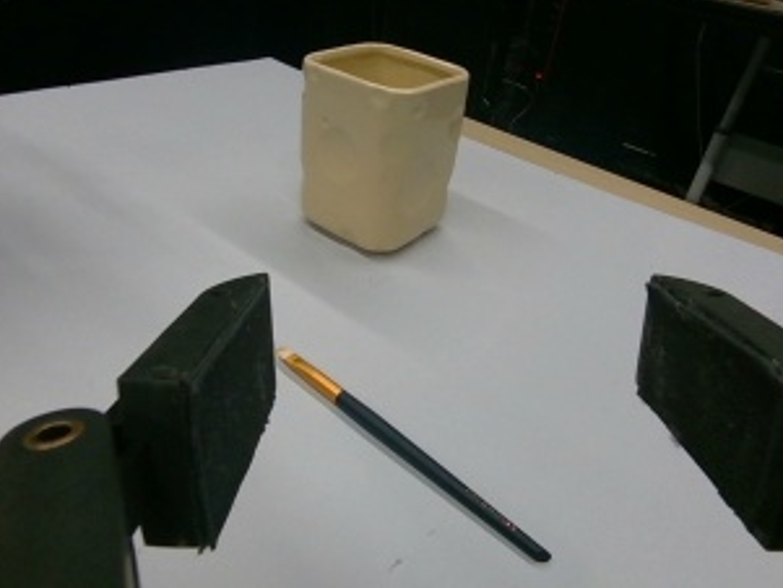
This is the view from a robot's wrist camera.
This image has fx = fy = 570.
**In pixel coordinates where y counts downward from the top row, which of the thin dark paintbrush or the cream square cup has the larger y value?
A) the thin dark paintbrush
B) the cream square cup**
A

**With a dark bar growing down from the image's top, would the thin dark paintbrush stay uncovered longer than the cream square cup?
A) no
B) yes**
B

